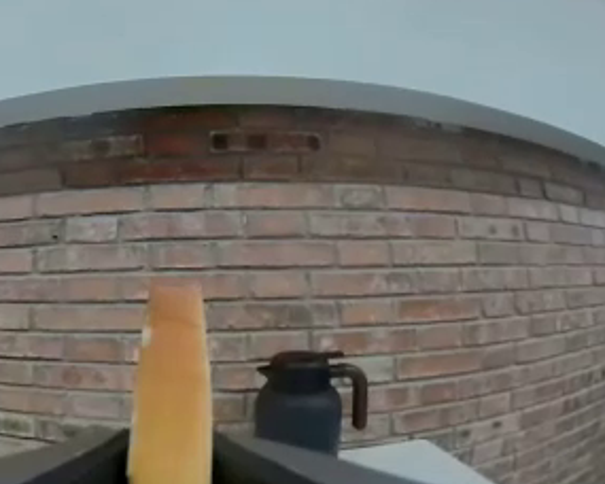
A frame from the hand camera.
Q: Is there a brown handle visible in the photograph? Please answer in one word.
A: Yes
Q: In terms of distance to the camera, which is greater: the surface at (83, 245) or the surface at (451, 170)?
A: the surface at (451, 170)
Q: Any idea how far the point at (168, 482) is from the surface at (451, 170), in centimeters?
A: about 81.1cm
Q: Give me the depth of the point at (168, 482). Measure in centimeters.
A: about 6.1cm
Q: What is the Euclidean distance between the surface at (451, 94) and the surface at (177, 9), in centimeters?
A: about 52.0cm
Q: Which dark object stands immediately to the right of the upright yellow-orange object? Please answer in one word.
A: Jug
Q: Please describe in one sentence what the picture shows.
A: The picture shows a dark jug with a brown lid and handle in front of a brick wall, with an upright yellow-orange object to its left and part of a white surface at the lower right.
